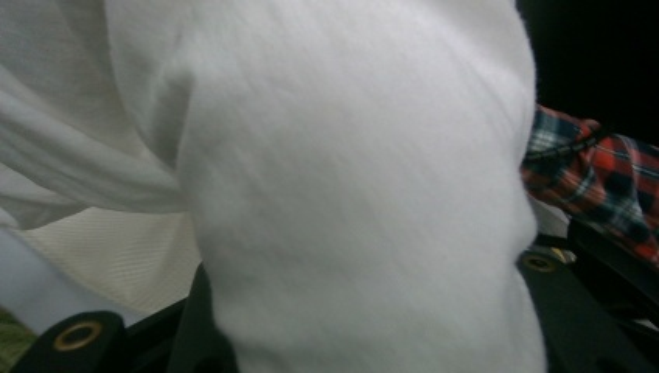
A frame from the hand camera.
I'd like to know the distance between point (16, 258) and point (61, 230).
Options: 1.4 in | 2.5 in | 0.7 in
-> 1.4 in
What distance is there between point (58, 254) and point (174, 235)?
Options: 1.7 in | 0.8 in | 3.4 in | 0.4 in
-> 3.4 in
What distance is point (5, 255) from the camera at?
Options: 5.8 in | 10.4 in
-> 10.4 in
